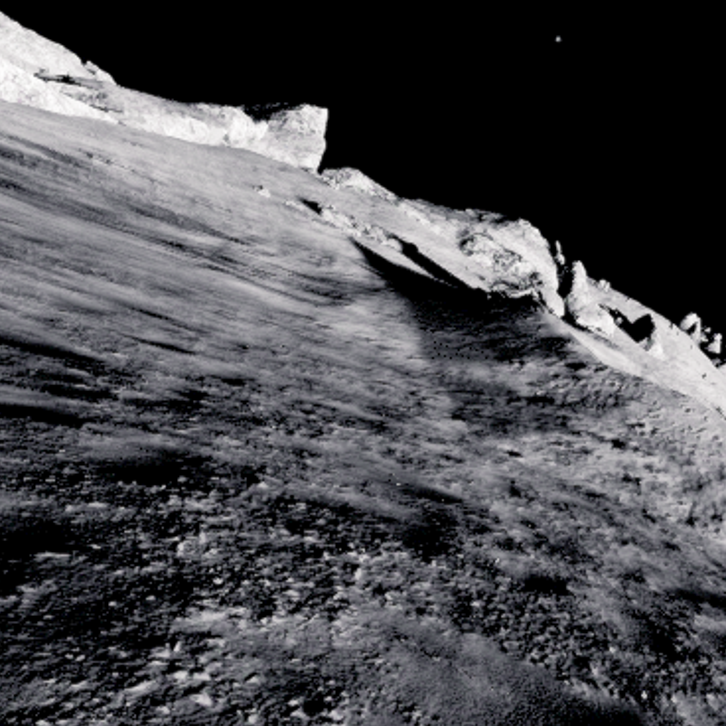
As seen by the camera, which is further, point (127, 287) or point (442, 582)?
point (127, 287)

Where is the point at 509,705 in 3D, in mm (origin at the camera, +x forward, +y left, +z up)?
(2858, -719, -1675)

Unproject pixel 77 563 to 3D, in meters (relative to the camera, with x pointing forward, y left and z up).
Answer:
(2.82, 1.20, -0.88)

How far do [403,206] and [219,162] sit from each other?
16.9 meters

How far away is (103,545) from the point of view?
3.05m

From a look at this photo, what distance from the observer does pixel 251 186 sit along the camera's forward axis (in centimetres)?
3743

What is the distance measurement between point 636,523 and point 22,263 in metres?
10.5

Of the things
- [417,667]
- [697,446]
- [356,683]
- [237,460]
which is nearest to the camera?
[356,683]

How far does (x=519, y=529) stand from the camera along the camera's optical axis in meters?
6.91

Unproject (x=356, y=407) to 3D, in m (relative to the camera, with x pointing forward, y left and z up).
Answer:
(10.00, 0.06, -0.74)

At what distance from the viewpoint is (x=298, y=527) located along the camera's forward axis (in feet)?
13.9

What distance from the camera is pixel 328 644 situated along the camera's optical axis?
2.86 metres

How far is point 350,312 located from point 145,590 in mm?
18333

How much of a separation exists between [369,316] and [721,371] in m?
64.8

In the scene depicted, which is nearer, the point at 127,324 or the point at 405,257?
the point at 127,324

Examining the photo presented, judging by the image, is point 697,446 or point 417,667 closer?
point 417,667

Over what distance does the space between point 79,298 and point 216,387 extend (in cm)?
293

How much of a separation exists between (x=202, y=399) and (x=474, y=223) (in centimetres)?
4840

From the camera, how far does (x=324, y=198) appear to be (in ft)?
143

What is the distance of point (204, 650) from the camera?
2477mm

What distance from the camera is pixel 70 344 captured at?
275 inches

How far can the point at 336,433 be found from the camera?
7897 millimetres

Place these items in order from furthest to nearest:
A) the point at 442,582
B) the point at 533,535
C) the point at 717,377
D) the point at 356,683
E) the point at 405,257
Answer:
1. the point at 717,377
2. the point at 405,257
3. the point at 533,535
4. the point at 442,582
5. the point at 356,683
